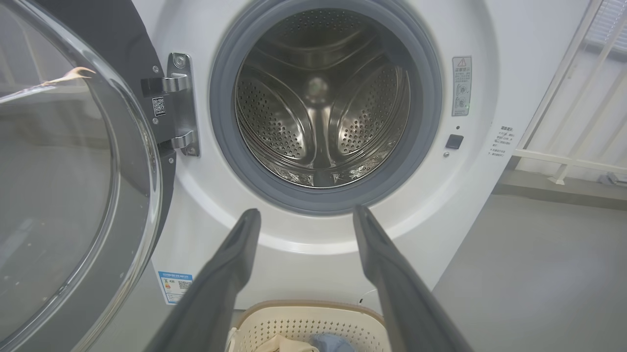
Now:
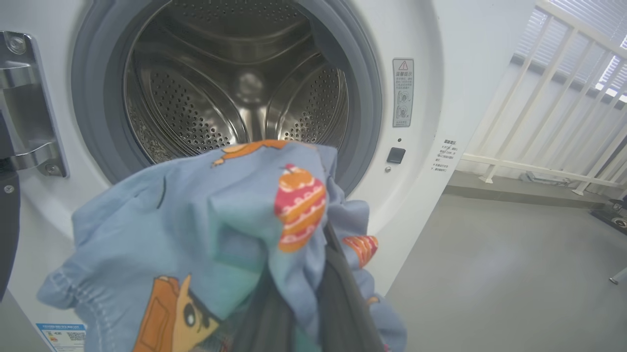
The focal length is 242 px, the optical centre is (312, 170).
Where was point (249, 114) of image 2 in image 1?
[315, 113]
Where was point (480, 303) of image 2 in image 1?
[545, 305]
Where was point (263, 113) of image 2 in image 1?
[327, 112]
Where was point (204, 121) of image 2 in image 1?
[277, 121]
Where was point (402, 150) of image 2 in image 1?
[460, 137]
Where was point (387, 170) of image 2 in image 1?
[445, 155]
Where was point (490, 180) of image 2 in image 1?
[561, 181]
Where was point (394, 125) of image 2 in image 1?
[452, 114]
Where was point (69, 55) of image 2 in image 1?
[212, 68]
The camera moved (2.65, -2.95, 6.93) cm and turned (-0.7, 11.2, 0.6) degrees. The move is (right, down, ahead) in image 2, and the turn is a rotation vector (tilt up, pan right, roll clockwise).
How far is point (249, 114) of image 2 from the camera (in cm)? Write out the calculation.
Match in image 1: (315, 113)
Lens distortion: small
Without the rotation = (315, 113) rotated by (0.7, -11.2, -0.6) degrees = (266, 109)
Parallax in x = 266 - 249 = 17 px
Pixels from centre = 266 - 312 = -46 px
Depth = (focal length * move right - pixels from centre * move ahead) / parallax = (242 * 2.65 - (-46) * 6.93) / 17 = (641.3 - (-318.78)) / 17 = 960.08 / 17 = 56.5 cm
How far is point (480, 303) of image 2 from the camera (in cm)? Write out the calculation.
Match in image 1: (545, 305)
Lens distortion: too large to triangulate
Depth by eye: about 69.4 cm
